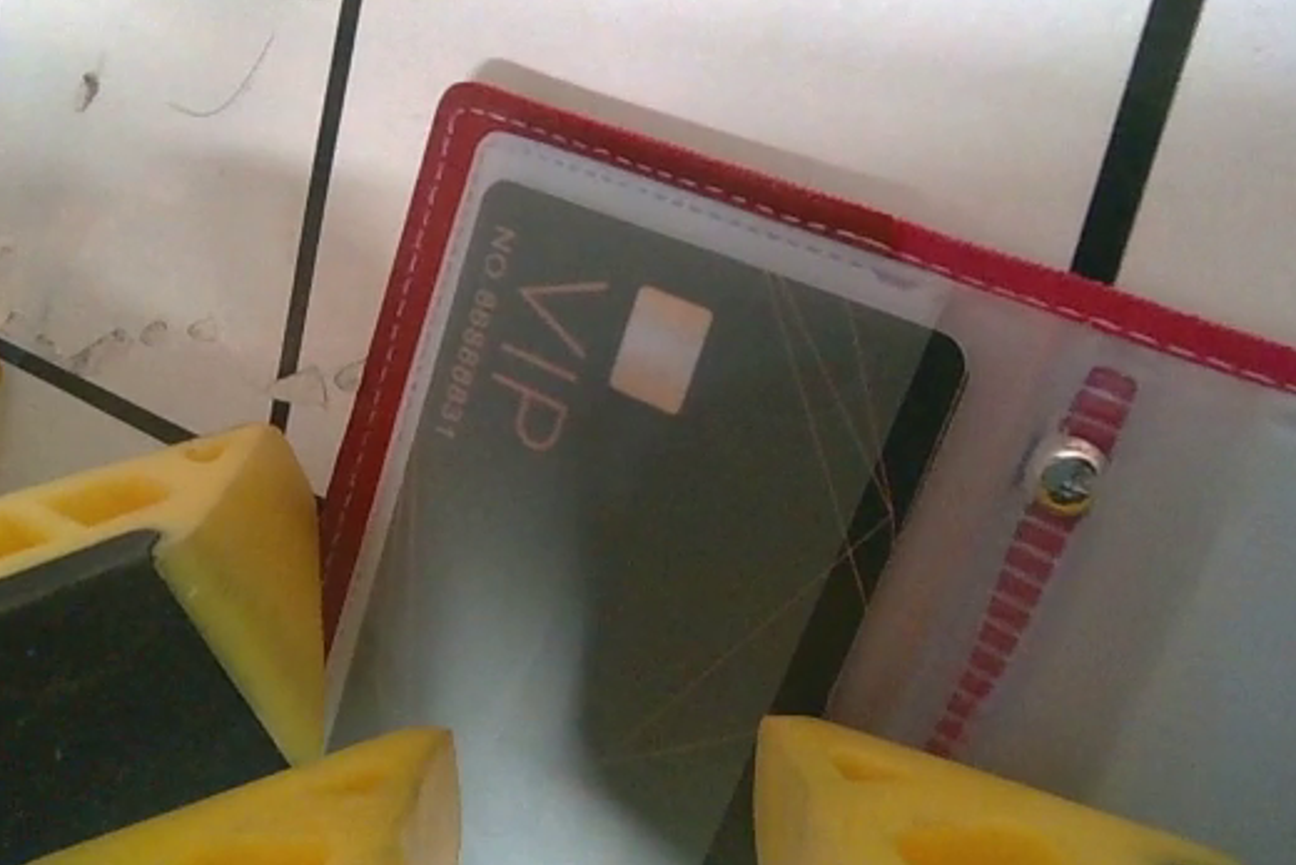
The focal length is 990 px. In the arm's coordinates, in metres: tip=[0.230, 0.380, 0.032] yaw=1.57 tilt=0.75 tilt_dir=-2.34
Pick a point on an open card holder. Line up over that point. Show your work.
Open card holder: pixel (412, 302)
Spot straight below the gripper: (654, 749)
Offset right in the image ≈ -0.031 m
Offset up in the image ≈ 0.049 m
Image right, in the arm's axes = (cos(yaw), sin(yaw)) = (cos(1.57), sin(1.57)) = (0.001, 1.000)
Image up, in the arm's axes = (-sin(yaw), cos(yaw)) = (-1.000, 0.001)
Move = offset right × image right + offset up × image up = -0.031 × (0.001, 1.000) + 0.049 × (-1.000, 0.001) = (-0.049, -0.031) m
Target = tip + move = (0.230, 0.380) + (-0.049, -0.031) = (0.181, 0.349) m
Distance to move = √((-0.049)² + (-0.031)²) = 0.058 m
Lined up already (within 0.02 m)? 0.058 ≥ 0.02, so no
